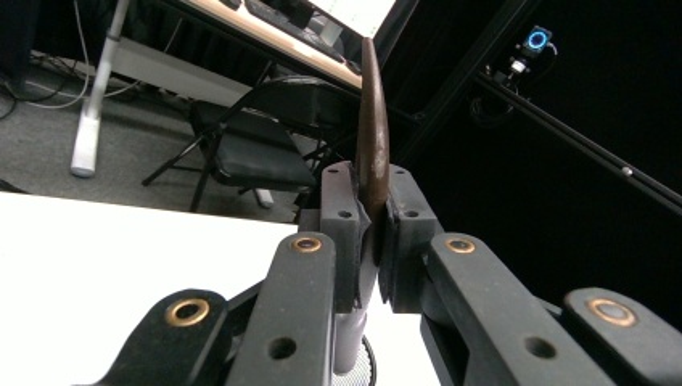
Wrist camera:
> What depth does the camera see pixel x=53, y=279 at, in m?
0.296m from the camera.
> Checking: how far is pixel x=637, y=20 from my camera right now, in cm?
It's about 101.2cm away.
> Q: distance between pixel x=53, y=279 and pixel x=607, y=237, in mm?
It's about 1231mm.
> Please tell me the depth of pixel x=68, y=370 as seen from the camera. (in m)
Its depth is about 0.254m.
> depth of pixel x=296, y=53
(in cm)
That's 111.8cm.
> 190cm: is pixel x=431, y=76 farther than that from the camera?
No
